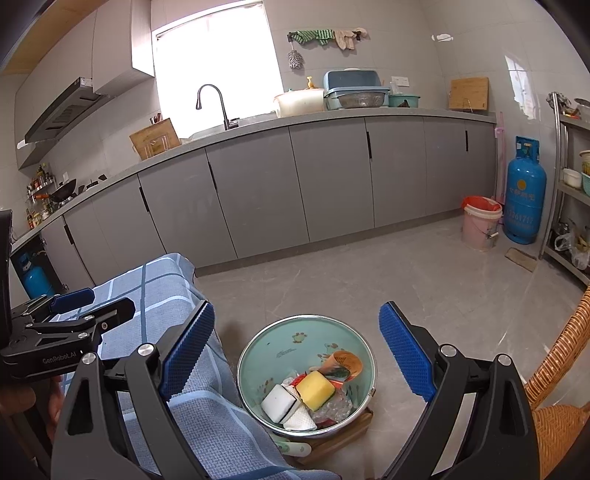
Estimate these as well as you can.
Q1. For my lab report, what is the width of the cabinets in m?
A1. 0.417 m

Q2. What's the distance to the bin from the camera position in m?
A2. 0.371 m

